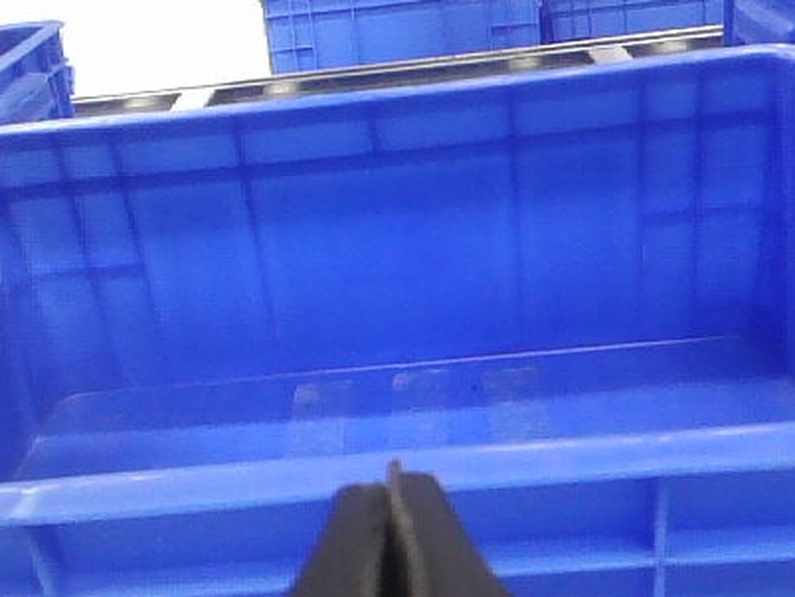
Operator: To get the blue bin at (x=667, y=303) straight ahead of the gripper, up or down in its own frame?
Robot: Move down.
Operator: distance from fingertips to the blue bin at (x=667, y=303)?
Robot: That's about 434 millimeters.
